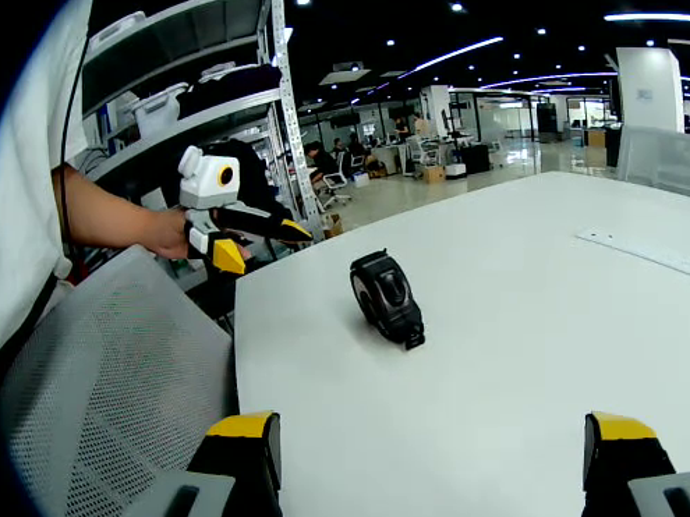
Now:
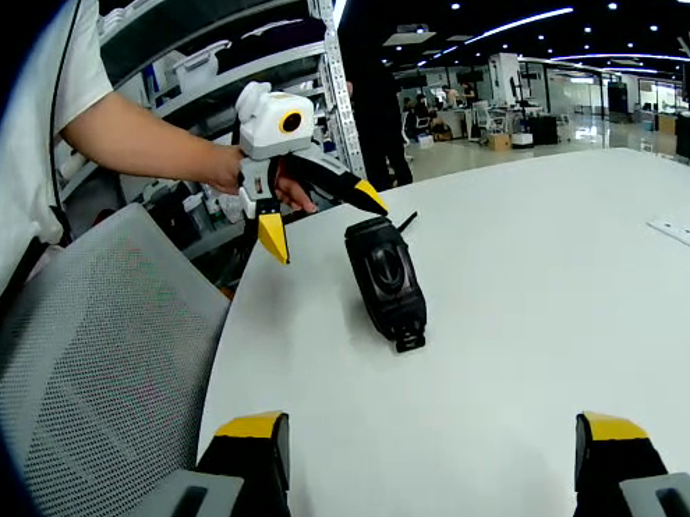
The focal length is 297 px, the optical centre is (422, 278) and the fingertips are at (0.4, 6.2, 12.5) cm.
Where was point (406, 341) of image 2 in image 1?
[412, 340]
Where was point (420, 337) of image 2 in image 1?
[421, 336]
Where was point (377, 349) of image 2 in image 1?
[385, 351]
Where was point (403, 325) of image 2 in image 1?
[408, 329]
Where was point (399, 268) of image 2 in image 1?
[401, 287]
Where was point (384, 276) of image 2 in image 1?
[392, 293]
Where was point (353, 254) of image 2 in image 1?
[360, 280]
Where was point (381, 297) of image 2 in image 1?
[389, 310]
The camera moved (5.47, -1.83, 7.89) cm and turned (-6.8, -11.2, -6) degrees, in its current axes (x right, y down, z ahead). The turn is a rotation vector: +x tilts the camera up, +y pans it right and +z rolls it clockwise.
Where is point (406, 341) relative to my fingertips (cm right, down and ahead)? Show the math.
Same point in image 1: (412, 340)
Lens distortion: small
Corrected for the turn = (412, 340) rotated by (6.8, 11.2, 6) degrees = (466, 306)
Disparity in x = 466 - 406 = 60 px
Pixels from centre = 466 - 422 = 44 px
Depth = (focal length * move right - pixels from centre * move ahead) / disparity = (297 * 5.47 - 44 * 7.89) / 60 = (1624.59 - 347.16) / 60 = 1277.43 / 60 = 21.3 cm
Right of the camera = (x - centre x) * depth / focal length = (406 - 422) * 21.3 / 297 = -1.1 cm
Down from the camera = (y - centre y) * depth / focal length = (341 - 278) * 21.3 / 297 = 4.5 cm
Offset = (right, down, depth) - fingertips = (-1.1, 4.5, 21.3) - (0.4, 6.2, 12.5) = (-1.5, -1.7, 8.8) cm
Is that point where the fingertips would close? no
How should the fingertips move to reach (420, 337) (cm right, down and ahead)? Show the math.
Same point in image 1: (421, 336)
Lens distortion: small
Corrected for the turn = (421, 336) rotated by (6.8, 11.2, 6) degrees = (475, 303)
Disparity in x = 475 - 420 = 55 px
Pixels from centre = 475 - 422 = 53 px
Depth = (focal length * move right - pixels from centre * move ahead) / disparity = (297 * 5.47 - 53 * 7.89) / 55 = (1624.59 - 418.17) / 55 = 1206.42 / 55 = 21.9 cm
Right of the camera = (x - centre x) * depth / focal length = (420 - 422) * 21.9 / 297 = -0.1 cm
Down from the camera = (y - centre y) * depth / focal length = (337 - 278) * 21.9 / 297 = 4.4 cm
Offset = (right, down, depth) - fingertips = (-0.1, 4.4, 21.9) - (0.4, 6.2, 12.5) = (-0.5, -1.8, 9.4) cm
Is that point where the fingertips would close? no
